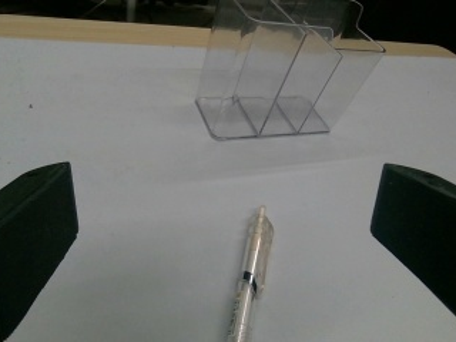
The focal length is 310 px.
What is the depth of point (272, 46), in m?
0.208
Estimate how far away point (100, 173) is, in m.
0.217
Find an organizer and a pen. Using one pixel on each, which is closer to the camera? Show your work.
Organizer: at (292, 57), depth: about 21.7 cm
Pen: at (251, 284), depth: about 18.0 cm
Compare the depths: 18.0 < 21.7
Closer: pen
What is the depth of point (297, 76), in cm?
23.2
